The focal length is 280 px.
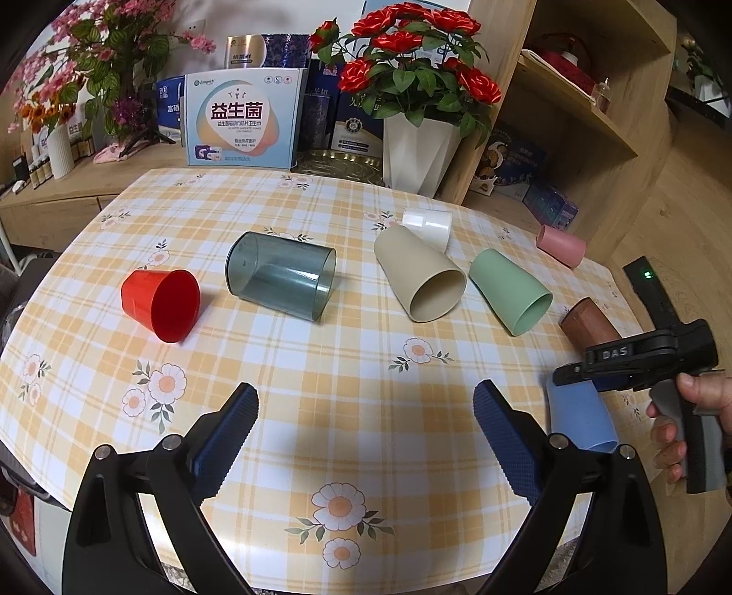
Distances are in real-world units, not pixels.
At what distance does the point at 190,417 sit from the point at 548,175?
3.507 feet

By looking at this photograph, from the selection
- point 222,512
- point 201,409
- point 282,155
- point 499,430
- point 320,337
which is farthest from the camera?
point 282,155

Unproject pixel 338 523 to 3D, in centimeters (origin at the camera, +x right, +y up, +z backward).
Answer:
(-1.8, -15.6, -15.6)

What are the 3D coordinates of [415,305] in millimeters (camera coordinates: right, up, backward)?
(57, -1, -309)

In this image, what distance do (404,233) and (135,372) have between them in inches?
12.47

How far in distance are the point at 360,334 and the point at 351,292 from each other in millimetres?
56

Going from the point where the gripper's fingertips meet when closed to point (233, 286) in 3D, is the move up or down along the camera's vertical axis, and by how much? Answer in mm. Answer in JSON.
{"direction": "up", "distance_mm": 51}

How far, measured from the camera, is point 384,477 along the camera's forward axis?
187mm

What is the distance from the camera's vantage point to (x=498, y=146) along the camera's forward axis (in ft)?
1.981

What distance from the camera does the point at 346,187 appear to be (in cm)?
48.7

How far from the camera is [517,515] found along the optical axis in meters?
0.170

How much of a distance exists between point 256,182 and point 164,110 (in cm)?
57.7

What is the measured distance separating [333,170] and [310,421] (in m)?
0.559

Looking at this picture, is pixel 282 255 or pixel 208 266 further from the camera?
pixel 208 266

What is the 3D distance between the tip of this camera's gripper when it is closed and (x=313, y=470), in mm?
108

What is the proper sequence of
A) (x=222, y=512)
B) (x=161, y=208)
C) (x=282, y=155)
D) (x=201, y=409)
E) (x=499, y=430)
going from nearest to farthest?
(x=499, y=430) < (x=222, y=512) < (x=201, y=409) < (x=161, y=208) < (x=282, y=155)

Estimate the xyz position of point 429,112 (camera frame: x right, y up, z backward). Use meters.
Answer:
(0.114, 0.331, -0.395)

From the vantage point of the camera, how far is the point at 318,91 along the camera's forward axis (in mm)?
549

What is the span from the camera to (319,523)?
15.3 centimetres

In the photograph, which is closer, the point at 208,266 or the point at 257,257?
the point at 257,257

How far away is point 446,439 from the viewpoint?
0.217 meters

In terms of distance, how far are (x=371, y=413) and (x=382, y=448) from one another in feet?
0.103

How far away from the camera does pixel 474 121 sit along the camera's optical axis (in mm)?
369

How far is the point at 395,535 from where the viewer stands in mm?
155

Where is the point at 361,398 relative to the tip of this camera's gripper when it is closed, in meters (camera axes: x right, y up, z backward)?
(-0.002, -0.045, -0.099)

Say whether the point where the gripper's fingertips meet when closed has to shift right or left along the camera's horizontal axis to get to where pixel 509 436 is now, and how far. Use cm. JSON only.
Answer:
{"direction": "right", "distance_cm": 4.9}

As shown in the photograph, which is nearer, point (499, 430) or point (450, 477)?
point (499, 430)
